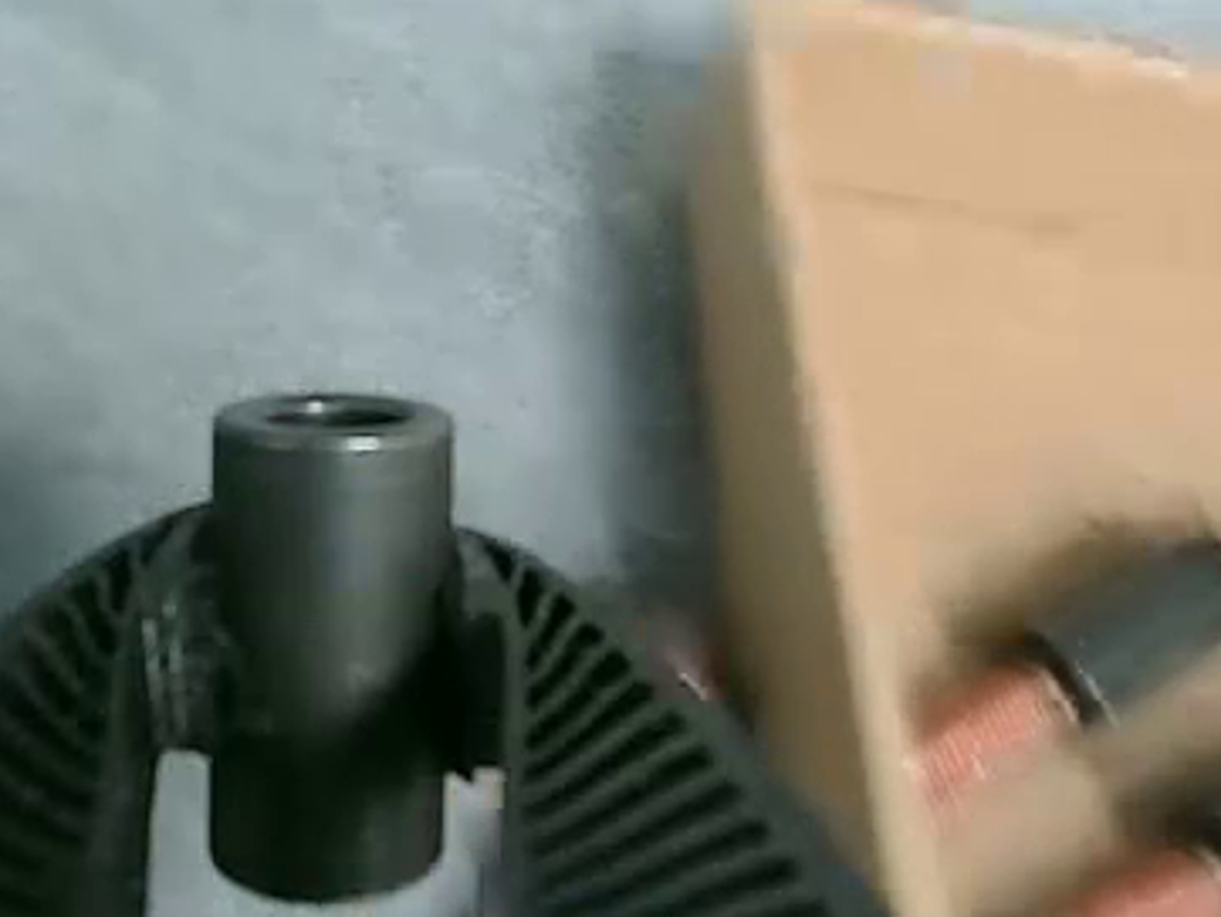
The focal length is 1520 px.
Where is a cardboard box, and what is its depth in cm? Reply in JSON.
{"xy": [1040, 292], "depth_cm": 25.7}
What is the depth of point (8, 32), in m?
0.25
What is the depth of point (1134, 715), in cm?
21.1
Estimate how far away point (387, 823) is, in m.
0.12
